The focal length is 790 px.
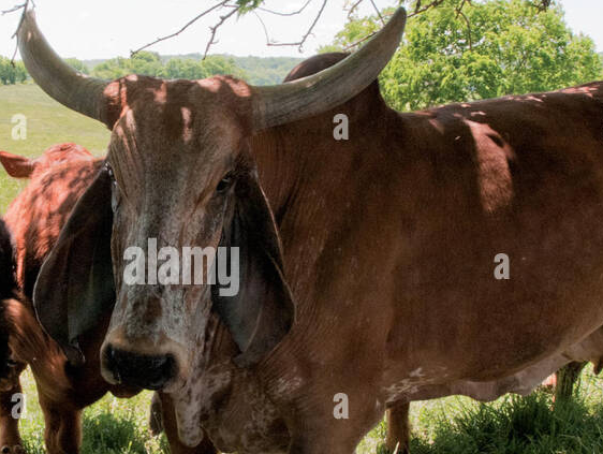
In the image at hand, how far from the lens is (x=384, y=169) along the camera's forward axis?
3.52 meters

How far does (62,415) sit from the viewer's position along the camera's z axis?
457cm

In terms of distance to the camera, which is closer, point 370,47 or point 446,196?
point 370,47

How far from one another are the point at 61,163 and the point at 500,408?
3.76 meters

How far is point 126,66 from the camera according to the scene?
4.07 metres

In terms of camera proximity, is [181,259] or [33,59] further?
[33,59]

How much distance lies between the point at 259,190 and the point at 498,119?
1672mm

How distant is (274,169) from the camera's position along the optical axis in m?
3.22

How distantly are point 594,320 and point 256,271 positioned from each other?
2.16m

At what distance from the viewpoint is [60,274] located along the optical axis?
123 inches

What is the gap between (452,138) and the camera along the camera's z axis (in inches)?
151

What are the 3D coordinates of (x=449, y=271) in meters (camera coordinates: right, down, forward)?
(0.63, 0.20, 3.60)

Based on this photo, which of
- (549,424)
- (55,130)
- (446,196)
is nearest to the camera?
(446,196)

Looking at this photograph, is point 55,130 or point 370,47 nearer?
point 370,47

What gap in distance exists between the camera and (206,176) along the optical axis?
2.69m

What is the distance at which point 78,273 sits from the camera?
3.13 metres

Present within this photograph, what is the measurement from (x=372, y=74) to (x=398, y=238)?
2.52ft

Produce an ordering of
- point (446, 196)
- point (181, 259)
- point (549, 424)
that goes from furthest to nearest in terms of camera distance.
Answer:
1. point (549, 424)
2. point (446, 196)
3. point (181, 259)

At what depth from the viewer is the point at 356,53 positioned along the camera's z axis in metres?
3.05

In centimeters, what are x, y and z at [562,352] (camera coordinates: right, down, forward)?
(139, 69, 448)

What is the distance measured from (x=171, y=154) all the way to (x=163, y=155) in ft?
0.08

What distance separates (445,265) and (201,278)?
4.39 ft

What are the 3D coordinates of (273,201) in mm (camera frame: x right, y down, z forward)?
(-123, -100, 3249)
